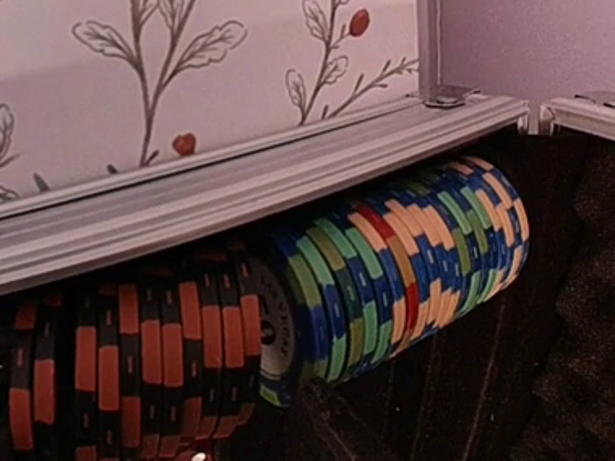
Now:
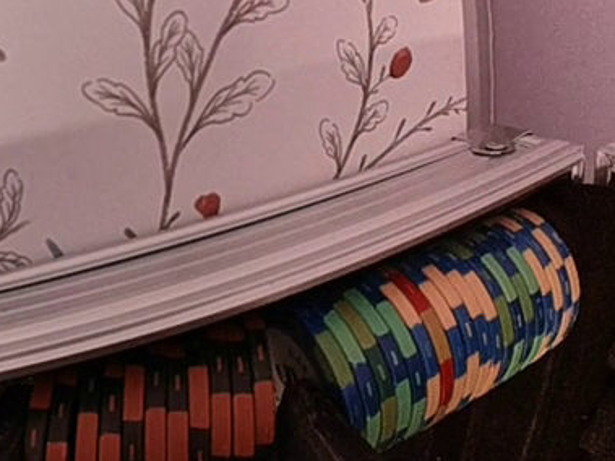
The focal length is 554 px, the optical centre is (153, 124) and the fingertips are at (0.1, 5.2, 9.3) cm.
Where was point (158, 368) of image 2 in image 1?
[149, 285]
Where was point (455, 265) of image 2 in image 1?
[414, 200]
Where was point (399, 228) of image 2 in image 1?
[367, 158]
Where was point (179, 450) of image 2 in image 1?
[174, 361]
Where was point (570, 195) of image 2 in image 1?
[516, 146]
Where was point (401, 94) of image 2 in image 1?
[360, 52]
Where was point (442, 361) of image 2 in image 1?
[407, 284]
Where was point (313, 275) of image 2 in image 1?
[293, 194]
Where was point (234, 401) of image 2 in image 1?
[223, 314]
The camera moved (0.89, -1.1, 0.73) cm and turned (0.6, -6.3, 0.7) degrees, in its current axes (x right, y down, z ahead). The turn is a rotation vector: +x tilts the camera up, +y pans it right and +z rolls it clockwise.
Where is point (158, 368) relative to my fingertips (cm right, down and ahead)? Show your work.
In image 1: (149, 285)
Lens distortion: too large to triangulate
Depth: about 8.4 cm
Right of the camera: about 0.1 cm
Down from the camera: about 3.9 cm
Offset = (right, down, depth) - fingertips = (0.1, 3.9, 8.4) - (0.1, 5.2, 9.3) = (0.0, -1.3, -0.9) cm
Would closing now pinch that exact spot? maybe
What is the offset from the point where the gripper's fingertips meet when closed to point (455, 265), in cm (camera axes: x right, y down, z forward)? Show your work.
In image 1: (414, 200)
Lens distortion: too large to triangulate
Depth: about 9.6 cm
Right of the camera: about 6.0 cm
Down from the camera: about 2.8 cm
Offset = (right, down, depth) - fingertips = (6.0, 2.8, 9.6) - (0.1, 5.2, 9.3) = (5.9, -2.4, 0.3) cm
Would closing now pinch that exact spot? no
